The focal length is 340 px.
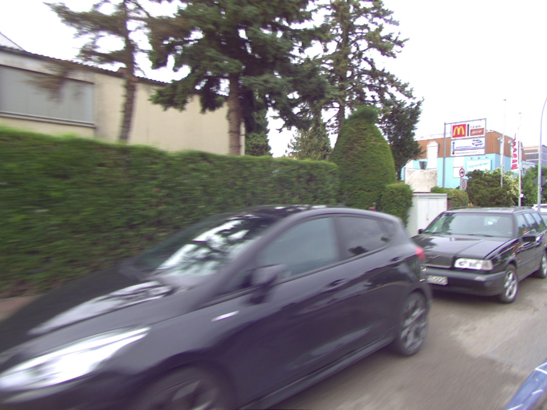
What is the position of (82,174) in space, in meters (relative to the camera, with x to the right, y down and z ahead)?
(-2.58, -0.39, 4.58)

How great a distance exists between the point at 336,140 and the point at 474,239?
19.7 ft

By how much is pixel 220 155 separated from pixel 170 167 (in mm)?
956

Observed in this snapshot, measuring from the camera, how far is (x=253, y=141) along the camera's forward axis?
23.0m

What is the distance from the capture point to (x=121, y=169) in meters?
5.24

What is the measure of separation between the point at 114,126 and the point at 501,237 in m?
13.5

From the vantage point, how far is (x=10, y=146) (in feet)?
13.4

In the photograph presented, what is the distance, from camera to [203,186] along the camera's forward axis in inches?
229

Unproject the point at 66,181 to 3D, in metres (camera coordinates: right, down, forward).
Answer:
(-2.73, -0.29, 4.46)

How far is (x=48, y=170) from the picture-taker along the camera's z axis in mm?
4340

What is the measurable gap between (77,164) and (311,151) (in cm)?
3416

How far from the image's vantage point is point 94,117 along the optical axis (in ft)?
43.7

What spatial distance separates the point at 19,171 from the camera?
414 centimetres

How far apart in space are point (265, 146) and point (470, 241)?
61.1 feet

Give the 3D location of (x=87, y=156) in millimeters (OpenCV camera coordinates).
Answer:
(-2531, -638, 4622)

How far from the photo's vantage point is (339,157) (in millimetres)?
10174

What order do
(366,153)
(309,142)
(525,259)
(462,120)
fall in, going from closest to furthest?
(525,259) → (366,153) → (462,120) → (309,142)

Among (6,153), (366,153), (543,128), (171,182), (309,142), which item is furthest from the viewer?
(309,142)

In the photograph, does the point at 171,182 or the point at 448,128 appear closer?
the point at 171,182

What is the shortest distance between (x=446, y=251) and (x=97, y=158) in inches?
205

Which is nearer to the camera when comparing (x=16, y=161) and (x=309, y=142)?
(x=16, y=161)

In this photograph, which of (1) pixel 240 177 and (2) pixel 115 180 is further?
(1) pixel 240 177

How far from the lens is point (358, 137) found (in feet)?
33.1
